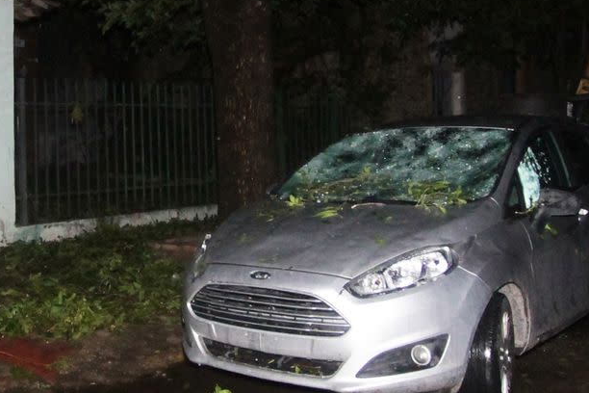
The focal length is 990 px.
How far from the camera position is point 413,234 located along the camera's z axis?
17.4ft

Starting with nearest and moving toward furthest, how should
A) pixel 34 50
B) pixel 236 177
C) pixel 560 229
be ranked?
pixel 560 229 < pixel 236 177 < pixel 34 50

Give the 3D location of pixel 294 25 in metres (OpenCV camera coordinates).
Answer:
(-0.01, -2.88, 16.62)

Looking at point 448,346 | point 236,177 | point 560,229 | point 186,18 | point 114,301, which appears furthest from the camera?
point 186,18

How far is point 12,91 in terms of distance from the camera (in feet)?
33.2

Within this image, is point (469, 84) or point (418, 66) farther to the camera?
point (469, 84)

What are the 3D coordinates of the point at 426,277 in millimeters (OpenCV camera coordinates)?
(681, 418, 5066)

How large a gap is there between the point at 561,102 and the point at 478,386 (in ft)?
43.0

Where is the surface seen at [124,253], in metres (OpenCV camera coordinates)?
(-1.69, 0.57, 9.82)

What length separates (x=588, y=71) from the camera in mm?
13241

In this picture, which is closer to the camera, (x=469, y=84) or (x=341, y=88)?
(x=341, y=88)

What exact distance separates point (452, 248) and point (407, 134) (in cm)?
179

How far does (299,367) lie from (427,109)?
1030 cm

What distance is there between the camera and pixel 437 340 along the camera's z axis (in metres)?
4.96

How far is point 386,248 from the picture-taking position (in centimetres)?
518

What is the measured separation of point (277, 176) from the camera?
1030cm

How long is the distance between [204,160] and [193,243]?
2561 millimetres

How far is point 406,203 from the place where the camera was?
5854mm

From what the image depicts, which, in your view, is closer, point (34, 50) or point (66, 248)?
point (66, 248)

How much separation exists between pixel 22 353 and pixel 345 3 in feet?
33.8

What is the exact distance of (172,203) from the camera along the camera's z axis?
472 inches

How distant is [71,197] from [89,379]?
4693 mm

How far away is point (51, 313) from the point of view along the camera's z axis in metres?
7.19
